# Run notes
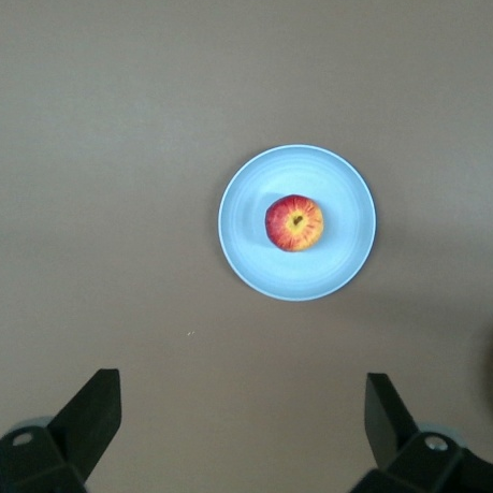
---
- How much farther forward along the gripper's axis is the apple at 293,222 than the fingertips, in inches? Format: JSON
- {"result_in": 12.7}
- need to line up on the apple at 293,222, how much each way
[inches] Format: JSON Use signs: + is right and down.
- {"right_in": 1.5, "down_in": -2.1}
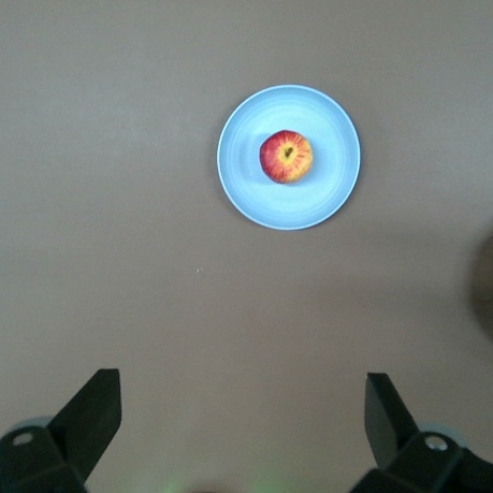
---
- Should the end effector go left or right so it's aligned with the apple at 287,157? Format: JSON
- {"result": "right"}
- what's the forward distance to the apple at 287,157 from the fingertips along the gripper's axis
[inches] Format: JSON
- {"result_in": 15.0}
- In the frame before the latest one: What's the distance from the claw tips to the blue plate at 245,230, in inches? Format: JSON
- {"result_in": 15.4}
